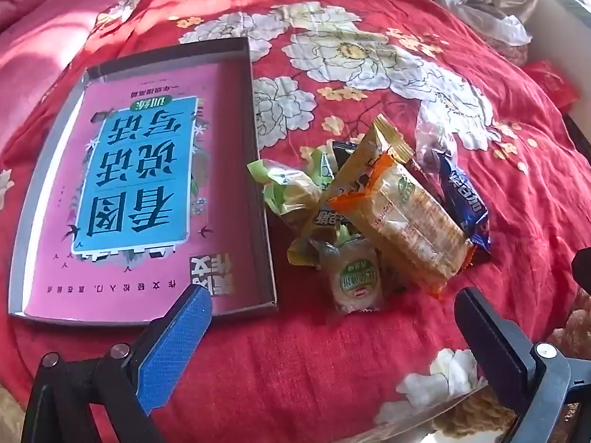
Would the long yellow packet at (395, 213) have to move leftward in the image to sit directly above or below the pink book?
yes
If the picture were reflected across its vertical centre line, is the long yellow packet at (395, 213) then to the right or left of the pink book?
left
